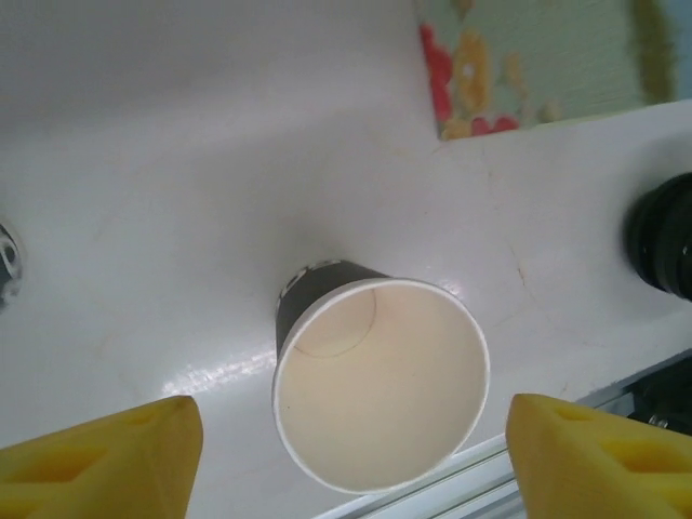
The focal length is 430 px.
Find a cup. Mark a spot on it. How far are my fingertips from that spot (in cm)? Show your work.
Where the fingertips would meet: at (353, 417), depth ≈ 9.4 cm
Cup: at (383, 373), depth ≈ 23.8 cm
Ahead = object depth - fingertip depth = 23.8 - 9.4 = 14.4 cm
Right of the fingertips ≈ 1.9 cm
Down from the fingertips ≈ 2.9 cm
Total distance = √(ahead² + right² + down²) = √(14.4² + 1.9² + 2.9²) = 14.8 cm
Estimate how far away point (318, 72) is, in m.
0.238
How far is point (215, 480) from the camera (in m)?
0.268
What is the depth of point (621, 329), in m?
0.335
